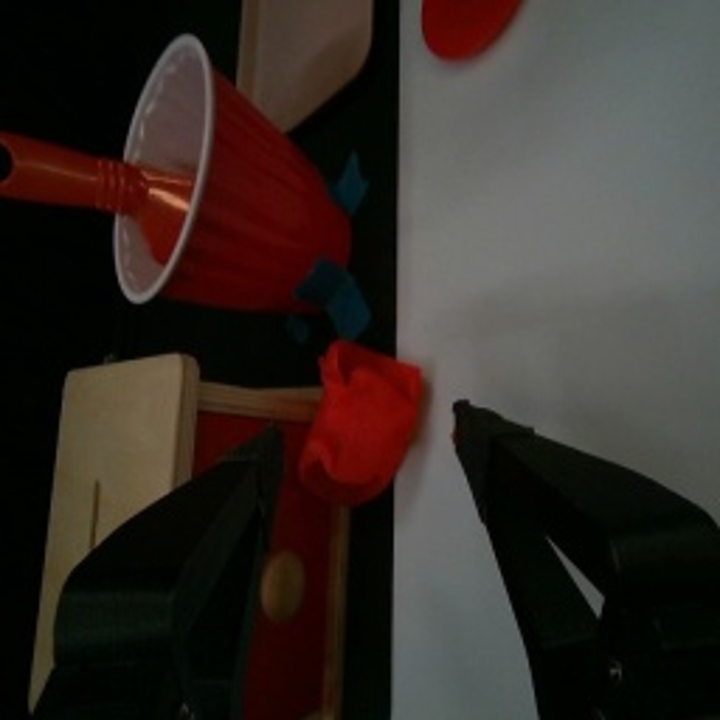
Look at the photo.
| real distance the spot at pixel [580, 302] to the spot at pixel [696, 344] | 0.040 m |
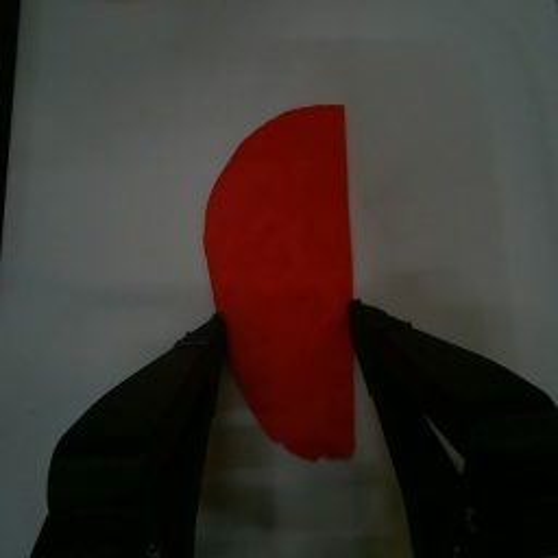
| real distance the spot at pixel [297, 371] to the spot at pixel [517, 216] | 0.105 m |
